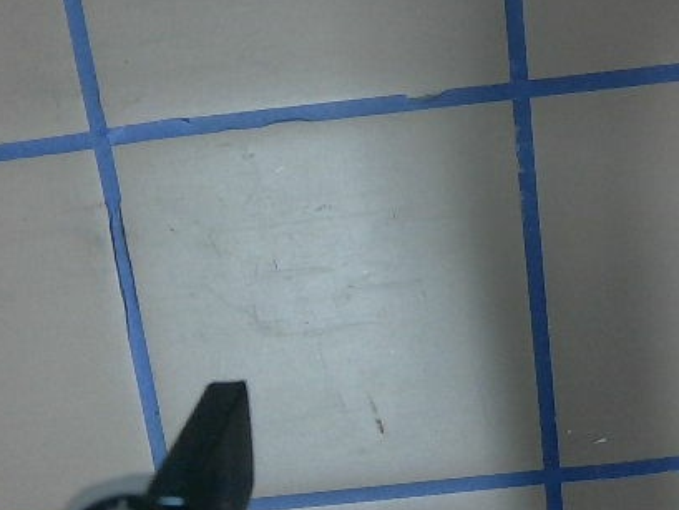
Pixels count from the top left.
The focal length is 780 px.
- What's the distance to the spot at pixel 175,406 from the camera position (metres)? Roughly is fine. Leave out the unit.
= 0.49
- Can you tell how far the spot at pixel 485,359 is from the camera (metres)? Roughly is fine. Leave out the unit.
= 0.46
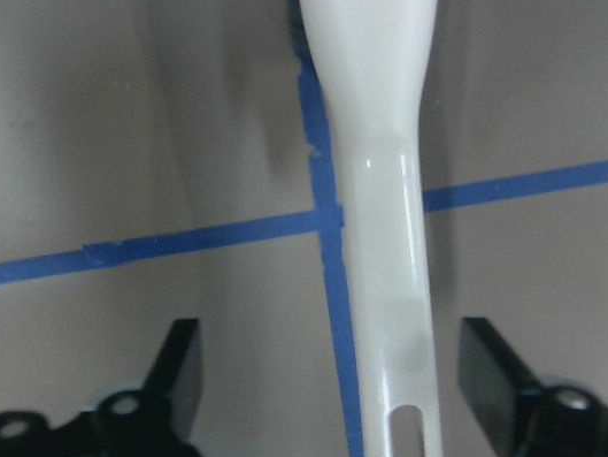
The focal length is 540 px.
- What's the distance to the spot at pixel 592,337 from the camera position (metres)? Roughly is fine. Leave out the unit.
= 0.26
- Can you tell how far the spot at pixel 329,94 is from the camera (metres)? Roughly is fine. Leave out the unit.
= 0.16
